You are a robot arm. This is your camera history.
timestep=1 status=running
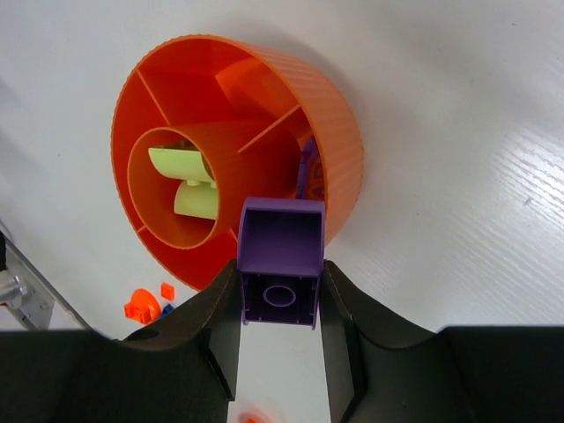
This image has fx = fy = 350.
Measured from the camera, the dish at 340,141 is 19 cm away.
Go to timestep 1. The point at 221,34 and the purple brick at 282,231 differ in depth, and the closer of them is the purple brick at 282,231.
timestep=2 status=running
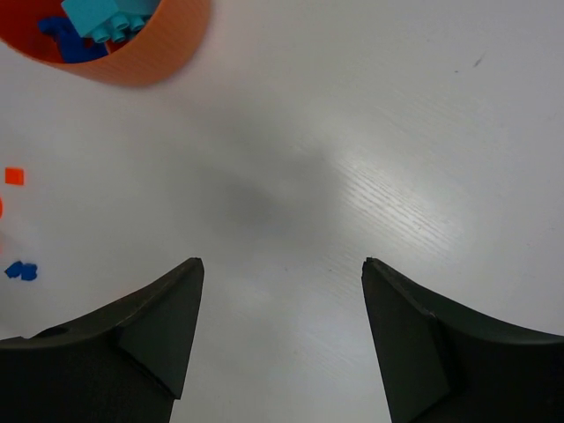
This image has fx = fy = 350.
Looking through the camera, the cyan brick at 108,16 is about 19 cm away.
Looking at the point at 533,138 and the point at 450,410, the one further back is the point at 533,138.
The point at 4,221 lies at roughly 34 cm from the camera.
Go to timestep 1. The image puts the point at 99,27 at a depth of 32 cm.
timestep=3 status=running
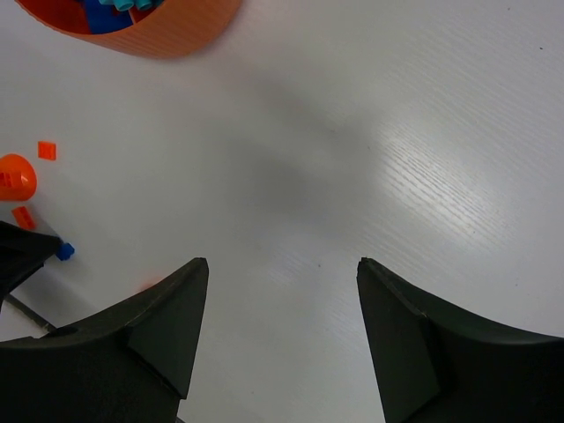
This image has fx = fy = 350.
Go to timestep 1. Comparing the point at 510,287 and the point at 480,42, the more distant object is the point at 510,287.
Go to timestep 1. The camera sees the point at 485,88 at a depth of 20 cm.
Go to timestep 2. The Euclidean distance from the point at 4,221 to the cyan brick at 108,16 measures 27 cm.
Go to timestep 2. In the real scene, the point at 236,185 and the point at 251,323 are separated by 14 cm, point to point.
